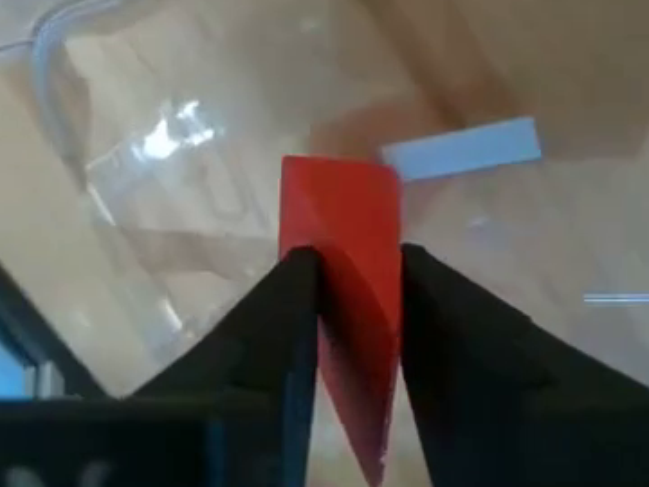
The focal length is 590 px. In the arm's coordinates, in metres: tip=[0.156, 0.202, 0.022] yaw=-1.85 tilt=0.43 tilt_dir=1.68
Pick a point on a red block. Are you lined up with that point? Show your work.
Red block: pixel (343, 253)
Going straight down, the gripper lands at: (402, 196)
Offset right in the image ≈ 0.001 m
Offset up in the image ≈ 0.013 m (as if seen from straight overhead; perspective puts the point's pixel below the landing spot)
Image right, in the arm's axes = (cos(yaw), sin(yaw)) = (cos(-1.85), sin(-1.85)) = (-0.276, -0.961)
Image up, in the arm's axes = (-sin(yaw), cos(yaw)) = (0.961, -0.276)
Move = offset right · image right + offset up · image up = 0.001 · (-0.276, -0.961) + 0.013 · (0.961, -0.276) = (0.012, -0.005) m
Target = tip + move = (0.156, 0.202) + (0.012, -0.005) = (0.168, 0.197) m
Distance to move = √(0.012² + (-0.005)²) = 0.013 m
Lined up (within 0.02 m)? 0.013 < 0.02, so yes
